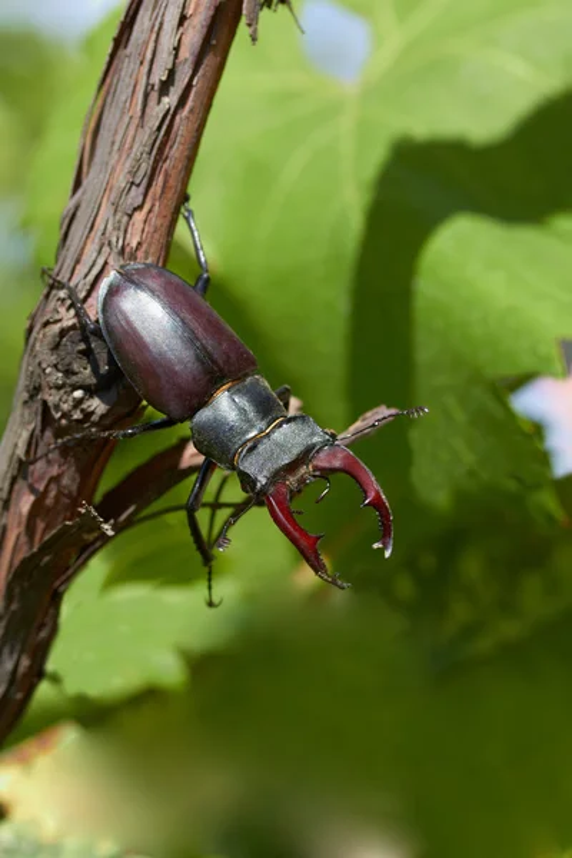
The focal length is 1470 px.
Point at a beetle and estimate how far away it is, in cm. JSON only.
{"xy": [222, 401], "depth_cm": 23.2}
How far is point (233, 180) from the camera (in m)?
0.284
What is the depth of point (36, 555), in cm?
20.5
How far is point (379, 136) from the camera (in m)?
0.286
